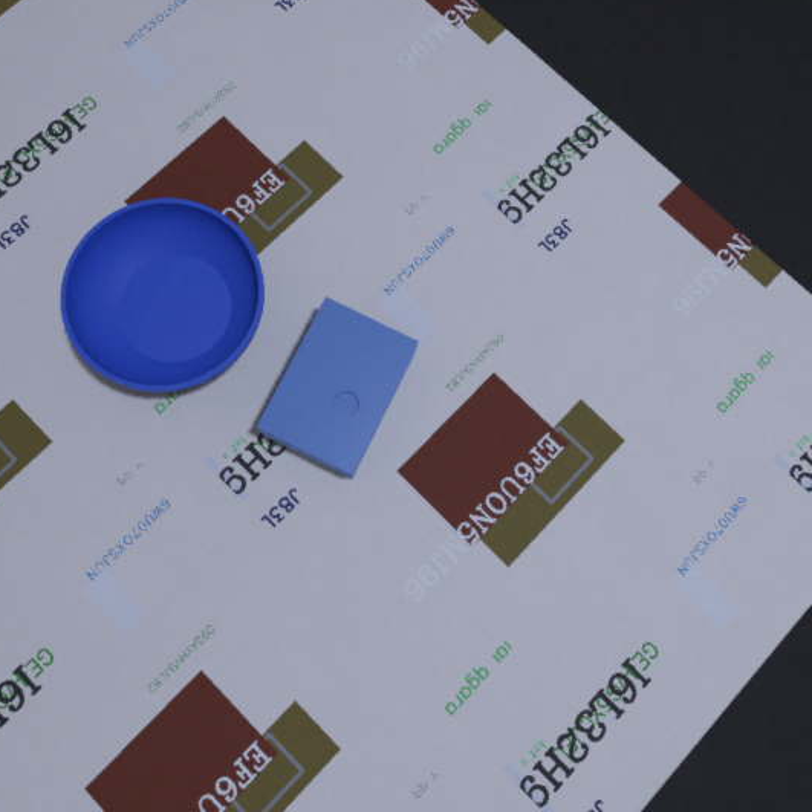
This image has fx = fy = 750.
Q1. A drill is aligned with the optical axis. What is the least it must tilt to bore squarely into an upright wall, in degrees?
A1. 80

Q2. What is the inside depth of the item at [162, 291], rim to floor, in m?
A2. 0.039

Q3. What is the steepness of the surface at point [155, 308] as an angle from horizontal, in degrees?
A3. 0

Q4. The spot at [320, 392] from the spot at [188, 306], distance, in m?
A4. 0.136

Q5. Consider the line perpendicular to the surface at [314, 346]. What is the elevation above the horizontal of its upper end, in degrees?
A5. 90

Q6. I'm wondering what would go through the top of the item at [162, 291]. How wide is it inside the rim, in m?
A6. 0.143

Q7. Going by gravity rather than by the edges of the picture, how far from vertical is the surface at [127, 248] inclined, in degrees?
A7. 47

